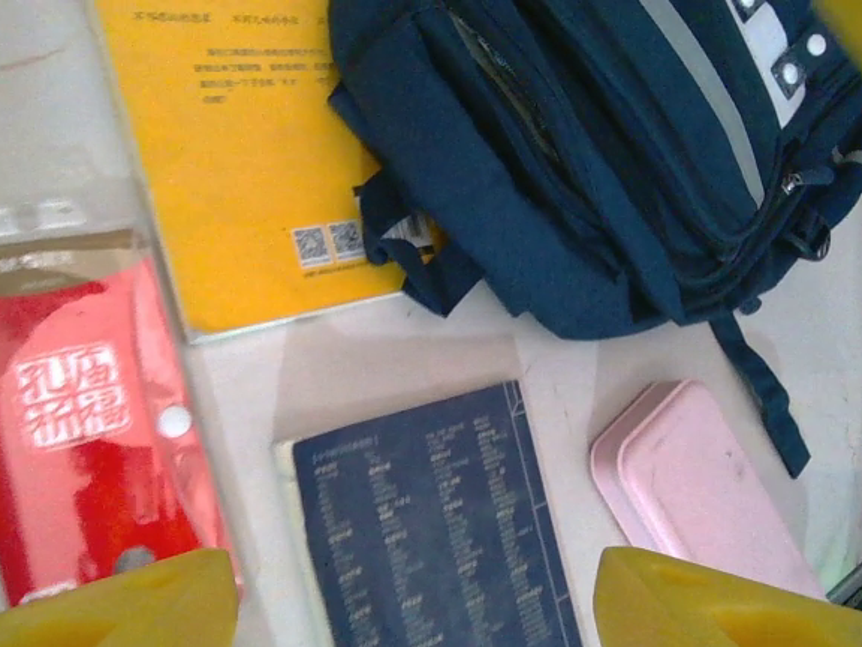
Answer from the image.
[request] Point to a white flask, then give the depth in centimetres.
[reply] Not visible.
